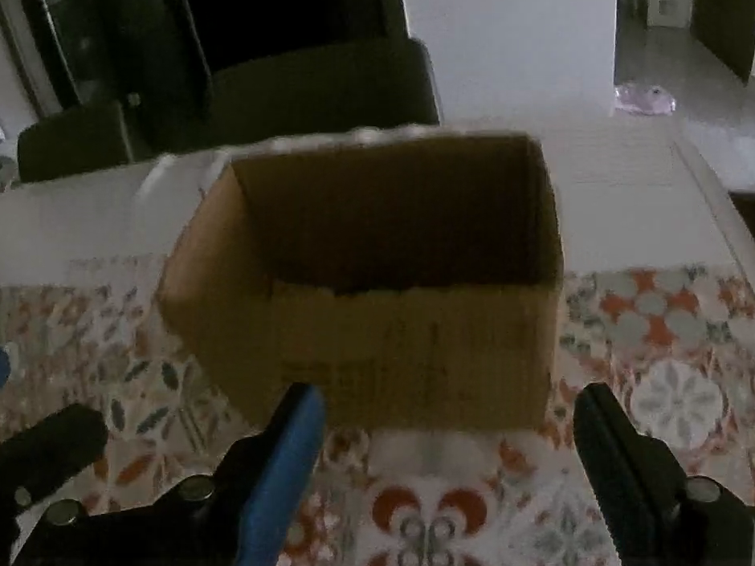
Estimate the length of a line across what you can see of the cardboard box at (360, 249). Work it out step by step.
Real span ≈ 19.6 cm
Endpoints: (360, 146), (360, 426)
Span in the image = 426 − 146 = 280 px
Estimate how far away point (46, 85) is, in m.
1.397
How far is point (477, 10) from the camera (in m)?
1.236
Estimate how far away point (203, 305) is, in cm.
24.3
